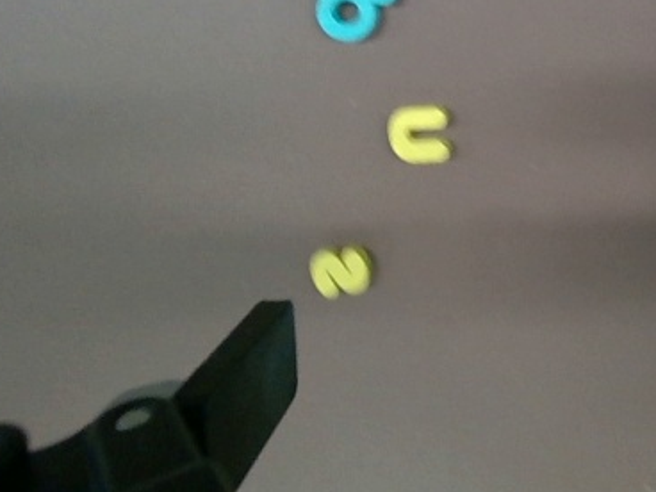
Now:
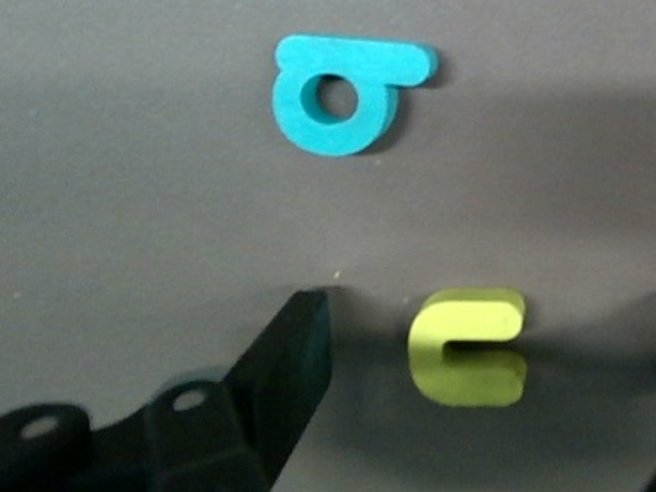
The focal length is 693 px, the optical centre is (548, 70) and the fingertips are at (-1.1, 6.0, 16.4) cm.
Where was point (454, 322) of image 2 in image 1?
[412, 121]
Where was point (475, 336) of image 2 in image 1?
[423, 127]
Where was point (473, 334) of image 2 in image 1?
[422, 126]
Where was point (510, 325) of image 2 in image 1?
[442, 122]
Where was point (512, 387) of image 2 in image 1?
[444, 151]
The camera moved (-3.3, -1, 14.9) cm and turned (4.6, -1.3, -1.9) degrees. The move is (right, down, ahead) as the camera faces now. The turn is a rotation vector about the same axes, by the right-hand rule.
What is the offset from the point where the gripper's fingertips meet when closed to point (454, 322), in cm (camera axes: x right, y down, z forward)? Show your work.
In image 1: (412, 121)
Lens distortion: small
With the camera's turn undone = (412, 121) rotated by (-4.6, 1.3, 1.9) degrees = (425, 173)
Shift in y = 173 - 322 = -149 px
Pixels from centre = 173 - 70 = 103 px
Depth = (focal length · move down - pixels from centre · move ahead) / shift = (693 · (-1) - 103 · 14.9) / (-149) = (-693 - 1534.7) / (-149) = -2227.7 / (-149) = 15.0 cm
Right of the camera = (x - centre x) · depth / focal length = (454 - 548) · 15.0 / 693 = -2.0 cm
Down from the camera = (y - centre y) · depth / focal length = (322 - 70) · 15.0 / 693 = 5.5 cm
From the fingertips = (right, down, depth) - fingertips = (-2.0, 5.5, 15.0) - (-1.1, 6.0, 16.4) = (-0.9, -0.5, -1.4) cm
If I closed now, would that point be between the fingertips? yes
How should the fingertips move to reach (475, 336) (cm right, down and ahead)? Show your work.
In image 1: (423, 127)
Lens distortion: small
With the camera's turn undone = (423, 127) rotated by (-4.6, 1.3, 1.9) degrees = (435, 179)
Shift in y = 179 - 336 = -157 px
Pixels from centre = 179 - 70 = 109 px
Depth = (focal length · move down - pixels from centre · move ahead) / shift = (693 · (-1) - 109 · 14.9) / (-157) = (-693 - 1624.1) / (-157) = -2317.1 / (-157) = 14.8 cm
Right of the camera = (x - centre x) · depth / focal length = (475 - 548) · 14.8 / 693 = -1.6 cm
Down from the camera = (y - centre y) · depth / focal length = (336 - 70) · 14.8 / 693 = 5.7 cm
From the fingertips = (right, down, depth) - fingertips = (-1.6, 5.7, 14.8) - (-1.1, 6.0, 16.4) = (-0.5, -0.3, -1.6) cm
If I closed now, would that point be between the fingertips? yes
